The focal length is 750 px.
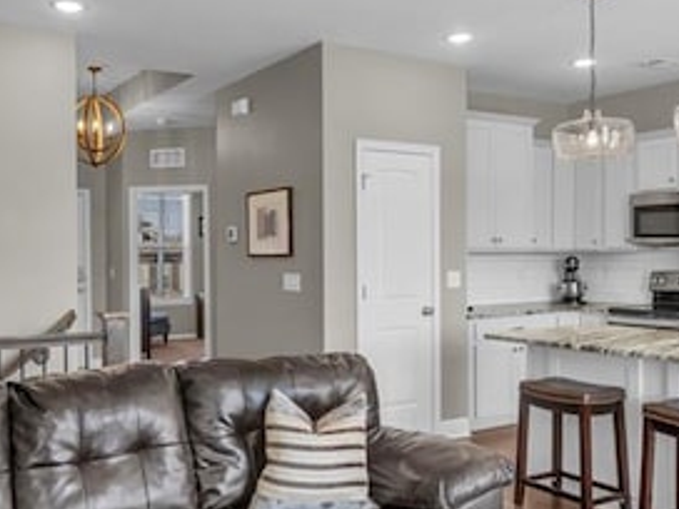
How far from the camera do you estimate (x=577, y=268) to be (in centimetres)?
707

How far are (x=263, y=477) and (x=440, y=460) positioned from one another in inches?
24.1

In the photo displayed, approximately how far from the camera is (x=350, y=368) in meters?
3.02

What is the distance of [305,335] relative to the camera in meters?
5.10

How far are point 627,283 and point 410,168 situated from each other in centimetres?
259

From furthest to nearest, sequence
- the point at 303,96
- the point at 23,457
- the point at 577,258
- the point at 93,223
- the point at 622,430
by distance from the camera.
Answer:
the point at 93,223, the point at 577,258, the point at 303,96, the point at 622,430, the point at 23,457

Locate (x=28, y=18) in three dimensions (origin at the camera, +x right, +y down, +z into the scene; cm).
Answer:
(-183, -138, 430)

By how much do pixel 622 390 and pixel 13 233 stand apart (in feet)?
11.6

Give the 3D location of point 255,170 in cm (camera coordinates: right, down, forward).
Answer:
(-65, -63, 570)

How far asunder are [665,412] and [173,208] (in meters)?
9.31

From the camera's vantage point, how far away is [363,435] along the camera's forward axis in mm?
2684

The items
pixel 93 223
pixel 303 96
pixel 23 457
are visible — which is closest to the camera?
pixel 23 457

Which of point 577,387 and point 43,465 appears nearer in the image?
point 43,465

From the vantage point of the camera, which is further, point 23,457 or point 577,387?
point 577,387

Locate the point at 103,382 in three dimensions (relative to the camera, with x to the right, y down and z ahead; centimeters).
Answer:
(-82, 44, 253)

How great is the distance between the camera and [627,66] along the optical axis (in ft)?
18.9

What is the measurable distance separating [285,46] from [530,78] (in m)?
2.19

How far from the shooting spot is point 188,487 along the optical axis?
8.34ft

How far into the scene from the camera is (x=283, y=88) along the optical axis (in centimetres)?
536

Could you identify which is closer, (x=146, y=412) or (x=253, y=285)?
(x=146, y=412)

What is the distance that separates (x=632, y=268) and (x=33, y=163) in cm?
498

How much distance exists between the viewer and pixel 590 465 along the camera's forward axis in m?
3.70

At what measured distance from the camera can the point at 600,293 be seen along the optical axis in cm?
696
